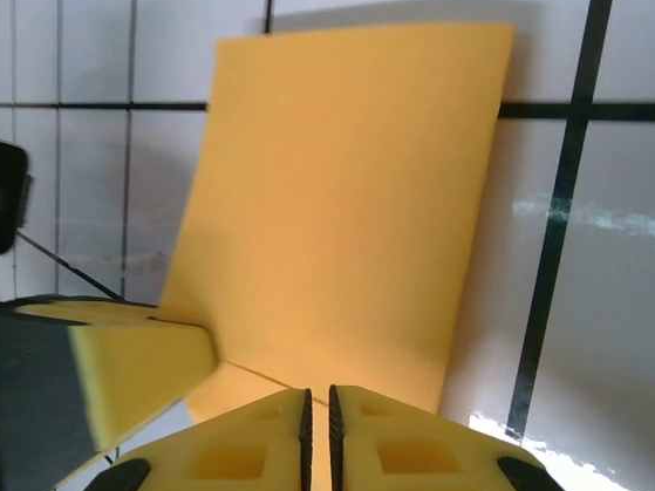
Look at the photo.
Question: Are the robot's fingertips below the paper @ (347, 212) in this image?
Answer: Yes.

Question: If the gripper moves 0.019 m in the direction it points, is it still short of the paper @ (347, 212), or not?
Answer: Yes.

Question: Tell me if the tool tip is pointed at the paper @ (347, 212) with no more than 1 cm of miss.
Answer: No.

